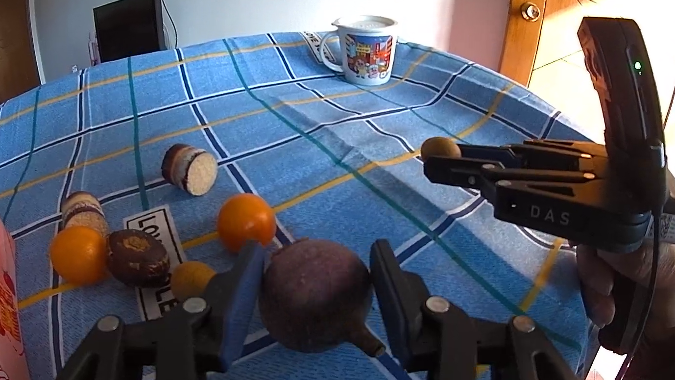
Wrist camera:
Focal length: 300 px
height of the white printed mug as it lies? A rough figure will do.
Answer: 86 mm
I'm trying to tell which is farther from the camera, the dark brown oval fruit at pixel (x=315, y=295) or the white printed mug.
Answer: The white printed mug
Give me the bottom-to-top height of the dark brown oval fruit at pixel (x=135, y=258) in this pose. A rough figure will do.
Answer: 27 mm
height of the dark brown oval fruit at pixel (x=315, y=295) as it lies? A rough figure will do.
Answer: 47 mm
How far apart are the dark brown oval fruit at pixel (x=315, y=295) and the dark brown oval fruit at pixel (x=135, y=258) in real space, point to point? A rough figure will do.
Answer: 97 mm
